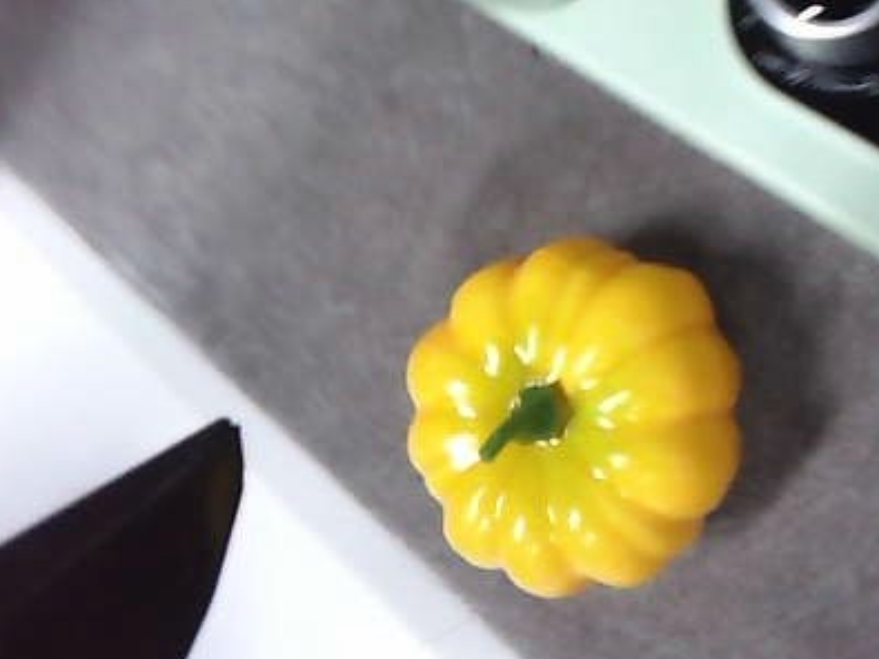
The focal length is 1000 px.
### How much reach is still needed along the approach axis to get level with the pumpkin seen at x=573, y=415? Give it in millimeters. Reply in plain English.
Measured along the approach axis, the fingertips are short of the pumpkin seen at x=573, y=415 by 86mm.

### Gripper pointing at the pumpkin seen at x=573, y=415 with under 30mm of offset from its axis?
no

